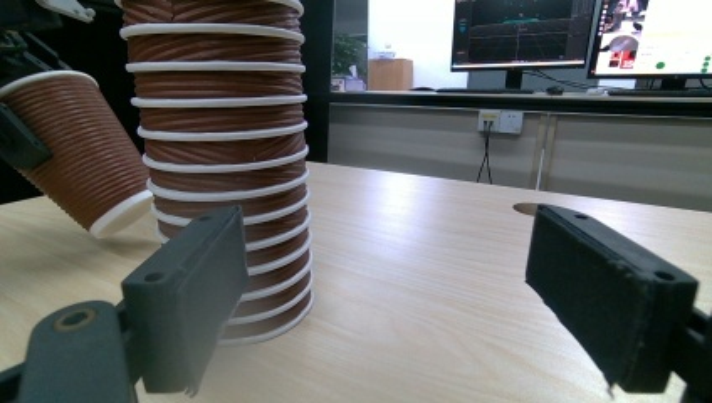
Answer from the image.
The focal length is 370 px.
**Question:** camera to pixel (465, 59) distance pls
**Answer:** Roughly 1.82m.

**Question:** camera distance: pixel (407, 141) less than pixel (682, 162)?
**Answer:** No

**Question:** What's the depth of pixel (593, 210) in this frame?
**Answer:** Somewhere near 0.42m.

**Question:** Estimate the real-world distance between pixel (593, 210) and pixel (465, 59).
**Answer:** About 1.60m, straight-line.

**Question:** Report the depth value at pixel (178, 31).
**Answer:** About 0.15m.

